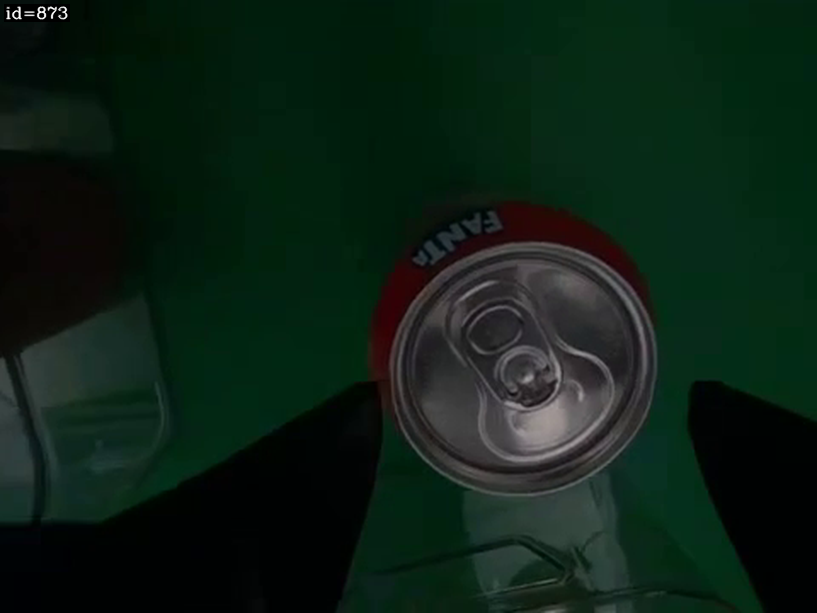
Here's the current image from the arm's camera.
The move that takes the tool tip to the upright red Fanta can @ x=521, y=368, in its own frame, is 2 millimeters left, 6 millimeters up and 6 millimeters forward.
